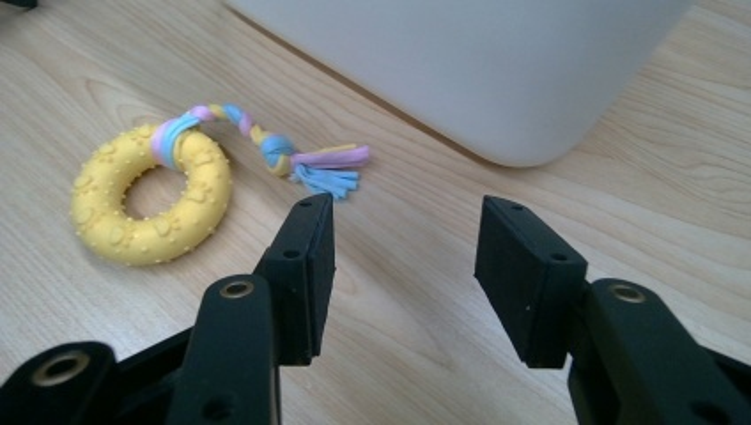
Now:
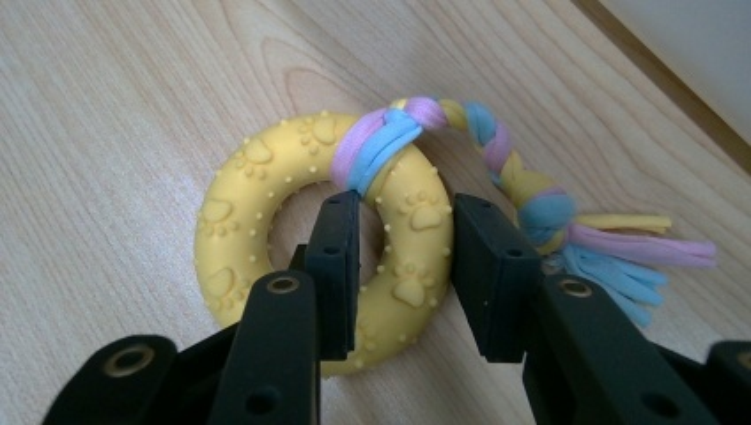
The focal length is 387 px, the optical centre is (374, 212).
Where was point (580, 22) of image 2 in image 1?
[304, 65]
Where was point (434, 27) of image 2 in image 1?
[222, 82]
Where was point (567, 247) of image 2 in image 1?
[296, 167]
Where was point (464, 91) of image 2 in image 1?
[241, 109]
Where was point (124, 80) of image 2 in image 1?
[24, 143]
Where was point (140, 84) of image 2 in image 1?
[35, 143]
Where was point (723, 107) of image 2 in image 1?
[366, 86]
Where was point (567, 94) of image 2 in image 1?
[300, 100]
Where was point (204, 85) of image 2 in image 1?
[80, 136]
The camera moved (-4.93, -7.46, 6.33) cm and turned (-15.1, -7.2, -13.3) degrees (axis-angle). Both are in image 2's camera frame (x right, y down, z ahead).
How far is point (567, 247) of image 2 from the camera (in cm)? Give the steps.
In image 1: (296, 167)
Lens distortion: small
Corrected for the turn = (296, 167) rotated by (15.1, 7.2, 13.3) degrees = (367, 48)
Parallax in x = 367 - 567 = -200 px
Pixels from centre = 367 - 374 = -7 px
Depth = (focal length * move right - pixels from centre * move ahead) / parallax = (387 * (-4.93) - (-7) * 6.33) / (-200) = (-1907.91 - (-44.31)) / (-200) = -1863.6 / (-200) = 9.3 cm
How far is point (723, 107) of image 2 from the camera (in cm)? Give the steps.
In image 1: (366, 86)
Lens distortion: small
Corrected for the turn = (366, 86) rotated by (15.1, 7.2, 13.3) degrees = (464, -34)
Parallax in x = 464 - 723 = -259 px
Pixels from centre = 464 - 374 = 90 px
Depth = (focal length * move right - pixels from centre * move ahead) / parallax = (387 * (-4.93) - 90 * 6.33) / (-259) = (-1907.91 - 569.7) / (-259) = -2477.61 / (-259) = 9.6 cm
